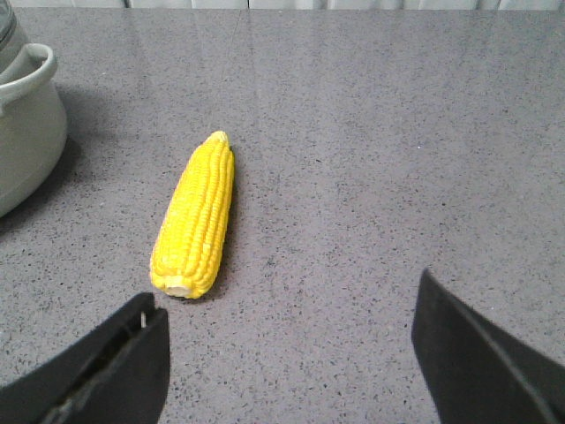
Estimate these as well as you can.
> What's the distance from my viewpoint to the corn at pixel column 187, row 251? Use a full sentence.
The range from the camera to the corn at pixel column 187, row 251 is 31.4 centimetres.
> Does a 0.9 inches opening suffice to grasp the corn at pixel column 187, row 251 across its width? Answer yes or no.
No
